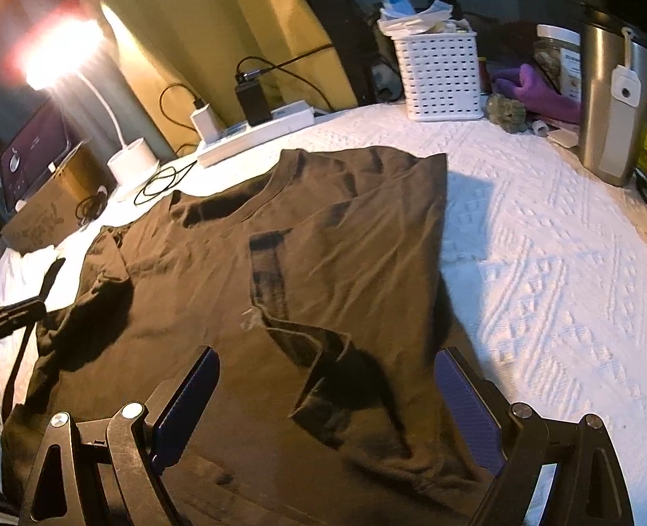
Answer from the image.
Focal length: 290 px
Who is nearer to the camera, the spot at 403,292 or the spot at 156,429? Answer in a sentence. The nearer one is the spot at 156,429.
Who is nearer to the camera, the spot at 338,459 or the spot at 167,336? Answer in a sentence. The nearer one is the spot at 338,459.
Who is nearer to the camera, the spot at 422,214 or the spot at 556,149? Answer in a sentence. The nearer one is the spot at 422,214.
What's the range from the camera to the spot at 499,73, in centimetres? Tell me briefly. Around 28.7cm.
